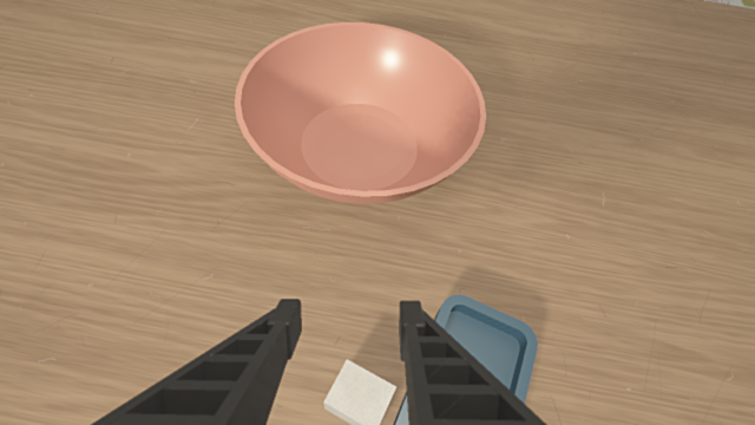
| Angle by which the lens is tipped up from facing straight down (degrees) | 34 |
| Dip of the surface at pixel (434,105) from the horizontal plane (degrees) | 51 |
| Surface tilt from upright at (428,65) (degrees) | 26 |
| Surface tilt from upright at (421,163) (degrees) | 52 |
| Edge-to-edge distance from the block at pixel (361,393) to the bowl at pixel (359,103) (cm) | 7 |
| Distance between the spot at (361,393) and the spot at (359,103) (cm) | 18 |
